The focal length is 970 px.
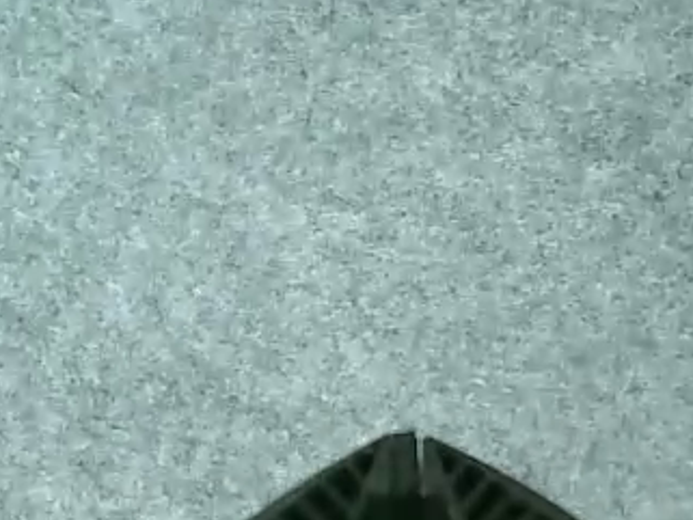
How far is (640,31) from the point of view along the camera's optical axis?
0.236 m

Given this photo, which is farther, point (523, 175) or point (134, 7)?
point (134, 7)

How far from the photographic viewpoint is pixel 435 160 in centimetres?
25.6

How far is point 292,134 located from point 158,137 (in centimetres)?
4.2

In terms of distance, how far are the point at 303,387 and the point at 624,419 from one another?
0.286 feet

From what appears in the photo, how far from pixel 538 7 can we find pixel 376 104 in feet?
0.162

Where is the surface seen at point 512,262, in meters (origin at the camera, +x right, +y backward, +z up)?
(0.042, -0.246, 0.000)

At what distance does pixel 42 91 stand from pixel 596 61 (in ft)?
0.542

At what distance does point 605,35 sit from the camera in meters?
0.240

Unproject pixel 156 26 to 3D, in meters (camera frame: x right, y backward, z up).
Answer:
(-0.054, -0.292, 0.067)

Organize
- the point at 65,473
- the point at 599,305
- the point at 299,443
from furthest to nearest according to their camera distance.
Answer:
the point at 65,473
the point at 299,443
the point at 599,305

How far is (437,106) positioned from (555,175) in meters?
0.037

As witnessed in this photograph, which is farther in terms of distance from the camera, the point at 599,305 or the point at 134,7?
the point at 134,7

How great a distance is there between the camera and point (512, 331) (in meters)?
0.244

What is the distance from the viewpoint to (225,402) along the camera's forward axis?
0.904ft

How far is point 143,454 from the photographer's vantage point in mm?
285

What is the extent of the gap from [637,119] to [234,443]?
0.139m

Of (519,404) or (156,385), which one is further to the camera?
(156,385)

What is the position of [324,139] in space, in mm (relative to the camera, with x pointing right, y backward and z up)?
(-6, -269, 33)

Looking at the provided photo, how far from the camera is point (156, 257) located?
0.287 metres

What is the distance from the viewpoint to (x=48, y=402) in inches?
11.73

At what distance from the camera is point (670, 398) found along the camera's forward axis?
0.747 feet

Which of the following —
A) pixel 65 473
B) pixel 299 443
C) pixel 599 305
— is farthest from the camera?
pixel 65 473
